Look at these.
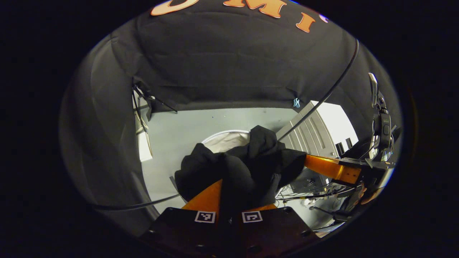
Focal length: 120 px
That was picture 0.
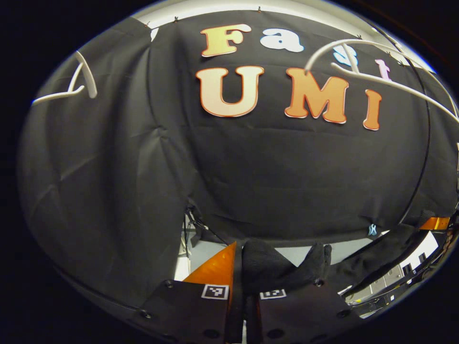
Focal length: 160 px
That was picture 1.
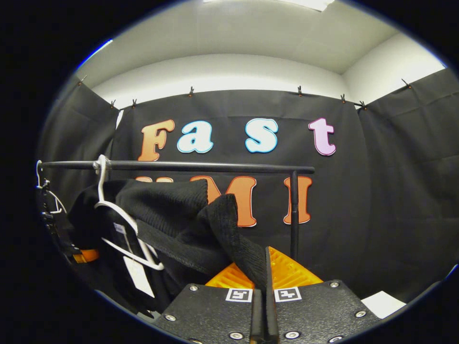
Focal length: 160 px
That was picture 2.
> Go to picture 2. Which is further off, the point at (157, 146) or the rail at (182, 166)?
the point at (157, 146)
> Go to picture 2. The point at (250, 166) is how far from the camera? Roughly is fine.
297 mm
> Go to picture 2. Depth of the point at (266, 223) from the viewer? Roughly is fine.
802 mm
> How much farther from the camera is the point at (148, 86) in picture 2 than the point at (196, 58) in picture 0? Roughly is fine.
633 mm
